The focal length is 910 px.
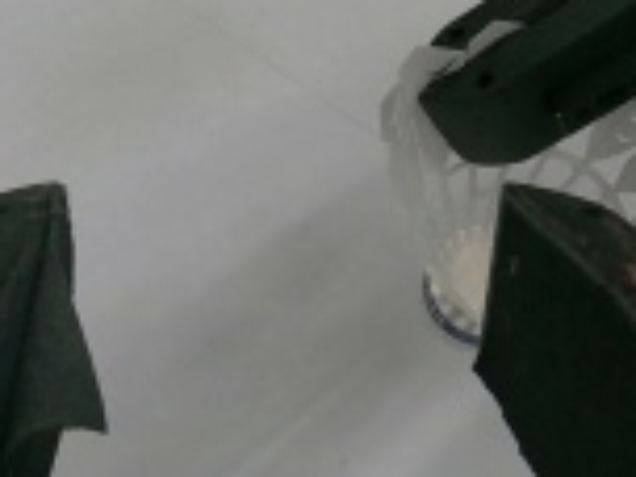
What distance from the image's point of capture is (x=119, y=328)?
0.239 m

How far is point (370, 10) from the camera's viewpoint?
1.242 ft

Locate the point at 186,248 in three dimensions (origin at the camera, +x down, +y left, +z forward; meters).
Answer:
(0.003, 0.039, 0.265)

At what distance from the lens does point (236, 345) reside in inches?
9.68

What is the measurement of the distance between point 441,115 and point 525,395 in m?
0.072

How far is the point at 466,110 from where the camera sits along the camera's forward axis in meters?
0.161

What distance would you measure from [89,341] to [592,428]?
0.168 metres

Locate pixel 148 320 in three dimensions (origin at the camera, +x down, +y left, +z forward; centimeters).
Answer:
(2.2, 4.6, 24.4)

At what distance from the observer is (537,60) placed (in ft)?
0.522

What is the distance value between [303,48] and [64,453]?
0.193 m

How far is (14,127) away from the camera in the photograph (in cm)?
28.2

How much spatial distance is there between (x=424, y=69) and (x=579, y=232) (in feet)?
0.251

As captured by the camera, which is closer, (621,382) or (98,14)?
(621,382)

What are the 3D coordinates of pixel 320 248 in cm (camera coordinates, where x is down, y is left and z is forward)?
(0.4, 0.0, 27.9)

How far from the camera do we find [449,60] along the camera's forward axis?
0.168m

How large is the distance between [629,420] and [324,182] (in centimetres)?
22.0

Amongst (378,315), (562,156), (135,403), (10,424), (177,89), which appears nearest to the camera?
(10,424)

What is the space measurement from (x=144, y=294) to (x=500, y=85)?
0.126 meters

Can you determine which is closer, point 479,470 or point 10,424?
point 10,424

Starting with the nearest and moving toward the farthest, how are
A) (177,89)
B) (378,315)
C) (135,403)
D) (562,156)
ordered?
(562,156), (135,403), (378,315), (177,89)

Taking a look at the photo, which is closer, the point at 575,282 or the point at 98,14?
the point at 575,282

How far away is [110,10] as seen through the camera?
33.6 centimetres

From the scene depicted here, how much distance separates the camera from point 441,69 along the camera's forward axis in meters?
0.168
